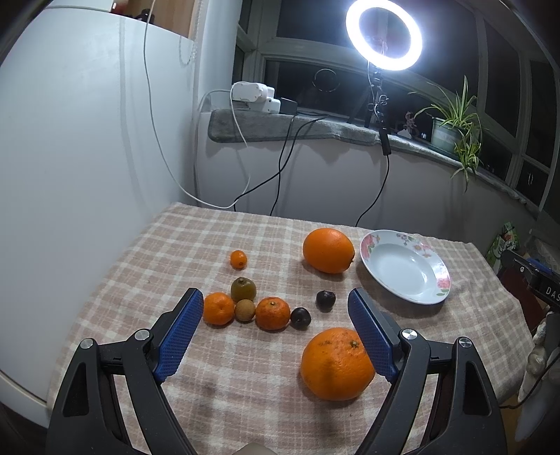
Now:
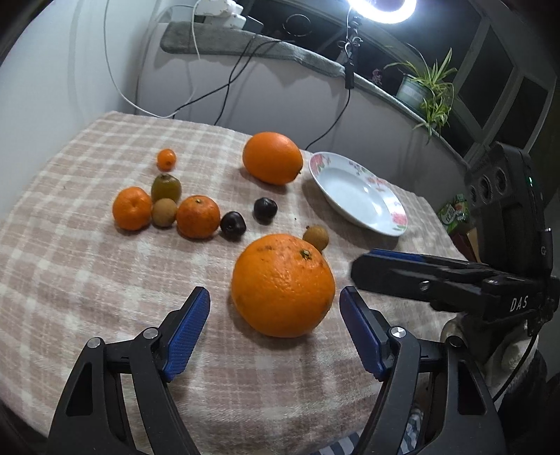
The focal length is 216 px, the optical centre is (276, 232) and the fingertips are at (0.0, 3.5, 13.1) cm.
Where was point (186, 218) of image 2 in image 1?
[264, 318]
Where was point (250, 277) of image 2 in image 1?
[314, 364]
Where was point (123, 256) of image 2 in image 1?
[214, 345]
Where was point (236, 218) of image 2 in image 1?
[303, 312]
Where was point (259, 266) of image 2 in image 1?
[320, 357]
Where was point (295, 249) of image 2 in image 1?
[347, 341]
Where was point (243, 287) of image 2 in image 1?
[309, 370]
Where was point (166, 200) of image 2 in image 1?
[246, 301]
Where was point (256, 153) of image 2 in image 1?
[314, 250]
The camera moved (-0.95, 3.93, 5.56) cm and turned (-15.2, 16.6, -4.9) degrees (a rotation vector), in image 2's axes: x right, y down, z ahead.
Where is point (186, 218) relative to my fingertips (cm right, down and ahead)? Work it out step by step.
In image 1: (264, 318)
Lens distortion: too large to triangulate
Depth ≈ 16.5 cm
Right of the camera ≈ -7.3 cm
Down from the camera ≈ -1.1 cm
Offset = (right, down, depth) - fingertips = (-7.3, -1.1, 16.5) - (0.0, 3.5, 13.1) = (-7.3, -4.6, 3.4) cm
Would the fingertips close on that exact spot? no
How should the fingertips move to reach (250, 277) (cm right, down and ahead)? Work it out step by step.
In image 1: (314, 364)
Lens distortion: too large to triangulate
Depth ≈ 12.3 cm
Right of the camera = (x - centre x) * depth / focal length = (250 - 276) * 12.3 / 216 = -1.5 cm
Down from the camera = (y - centre y) * depth / focal length = (277 - 232) * 12.3 / 216 = 2.6 cm
Offset = (right, down, depth) - fingertips = (-1.5, 2.6, 12.3) - (0.0, 3.5, 13.1) = (-1.5, -0.9, -0.8) cm
Would the fingertips close on that exact spot? maybe
